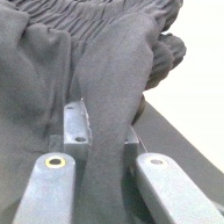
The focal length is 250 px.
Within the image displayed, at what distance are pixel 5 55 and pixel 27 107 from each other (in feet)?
0.111

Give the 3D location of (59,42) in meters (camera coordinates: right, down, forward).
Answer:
(-0.033, -0.044, 0.155)

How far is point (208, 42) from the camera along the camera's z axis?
4.737ft

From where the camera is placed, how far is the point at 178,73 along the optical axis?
16.31 inches

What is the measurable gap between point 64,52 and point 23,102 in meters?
0.040

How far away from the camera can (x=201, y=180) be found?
71 mm

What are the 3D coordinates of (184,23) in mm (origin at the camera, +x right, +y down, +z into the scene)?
(390, -491, 1475)

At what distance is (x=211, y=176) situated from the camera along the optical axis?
0.072 metres

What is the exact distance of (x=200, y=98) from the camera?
37.4 cm

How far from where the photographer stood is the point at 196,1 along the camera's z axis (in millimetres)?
1364

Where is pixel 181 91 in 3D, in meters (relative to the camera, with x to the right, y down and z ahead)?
(0.097, -0.030, 0.384)

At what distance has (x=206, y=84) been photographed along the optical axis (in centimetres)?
39.7

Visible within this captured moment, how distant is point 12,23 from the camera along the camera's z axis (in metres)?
0.151

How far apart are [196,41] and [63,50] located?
4.786ft

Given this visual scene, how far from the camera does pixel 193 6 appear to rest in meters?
1.388
